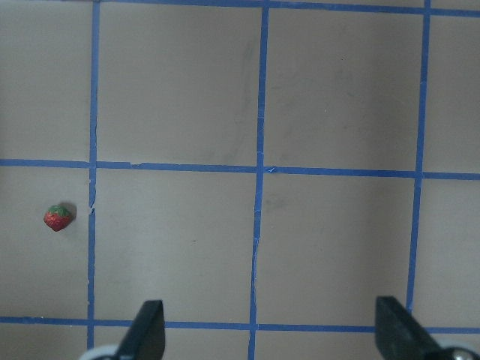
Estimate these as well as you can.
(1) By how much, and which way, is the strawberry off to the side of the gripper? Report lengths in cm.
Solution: Left: 26.9 cm
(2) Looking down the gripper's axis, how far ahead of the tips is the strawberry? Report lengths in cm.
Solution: 31.6 cm
